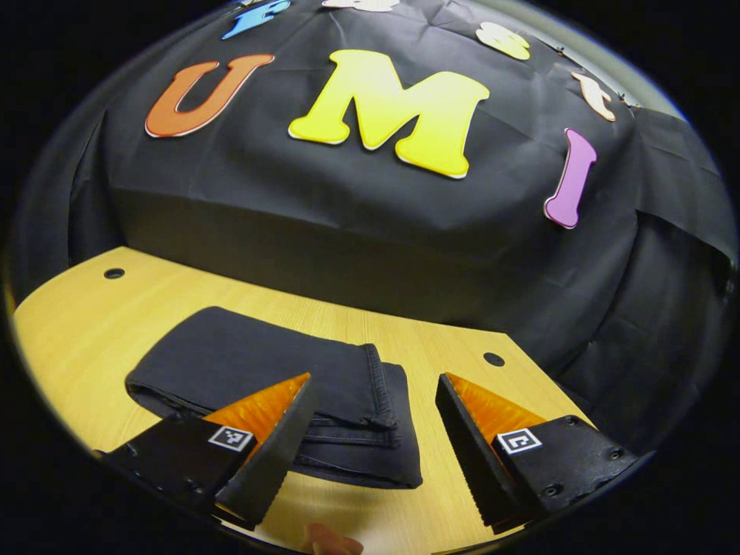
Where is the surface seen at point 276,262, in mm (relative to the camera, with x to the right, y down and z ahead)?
(-176, -32, 433)

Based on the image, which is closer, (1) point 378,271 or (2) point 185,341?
(2) point 185,341

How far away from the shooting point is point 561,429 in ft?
0.177

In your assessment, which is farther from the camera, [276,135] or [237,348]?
[276,135]

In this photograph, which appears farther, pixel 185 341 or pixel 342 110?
pixel 342 110

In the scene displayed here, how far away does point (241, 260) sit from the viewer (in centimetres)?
42.7

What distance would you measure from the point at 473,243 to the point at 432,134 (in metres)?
0.245

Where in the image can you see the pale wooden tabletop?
(85, 332)

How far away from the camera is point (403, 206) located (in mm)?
390

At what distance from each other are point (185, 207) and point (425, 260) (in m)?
0.490

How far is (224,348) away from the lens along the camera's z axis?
0.846ft

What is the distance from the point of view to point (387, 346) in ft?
1.317

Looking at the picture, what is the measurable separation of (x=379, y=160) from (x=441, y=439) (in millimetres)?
472

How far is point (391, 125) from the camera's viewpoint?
0.336 meters

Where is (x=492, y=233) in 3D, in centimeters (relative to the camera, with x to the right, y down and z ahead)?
(23.8, -9.7, 42.5)

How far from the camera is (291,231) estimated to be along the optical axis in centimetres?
40.2

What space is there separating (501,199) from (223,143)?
537 mm

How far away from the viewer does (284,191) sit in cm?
37.0
